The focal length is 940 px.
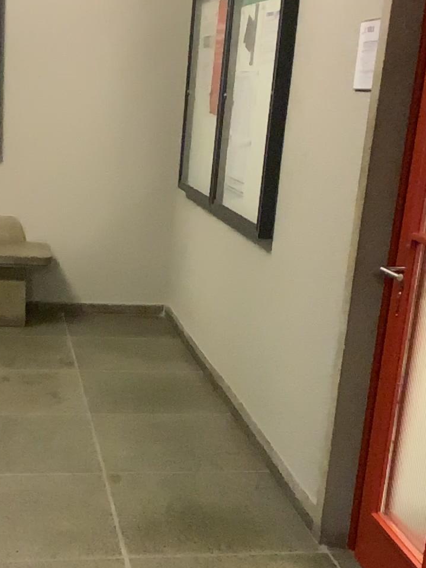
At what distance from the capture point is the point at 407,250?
2.78 meters

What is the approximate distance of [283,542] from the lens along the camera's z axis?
124 inches

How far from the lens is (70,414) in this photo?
4199 millimetres

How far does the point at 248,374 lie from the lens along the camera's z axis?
4.26m

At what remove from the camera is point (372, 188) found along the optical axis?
9.69 feet

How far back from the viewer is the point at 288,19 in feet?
12.8

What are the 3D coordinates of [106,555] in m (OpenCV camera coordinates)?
(-0.34, 0.88, 2.94)

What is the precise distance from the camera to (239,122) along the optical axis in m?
4.58

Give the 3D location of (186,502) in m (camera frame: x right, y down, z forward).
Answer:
(-0.10, 0.81, 3.39)

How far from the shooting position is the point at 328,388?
316cm

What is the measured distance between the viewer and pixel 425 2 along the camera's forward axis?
278 cm

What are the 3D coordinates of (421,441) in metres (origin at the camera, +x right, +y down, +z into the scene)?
(0.65, 0.49, 2.89)
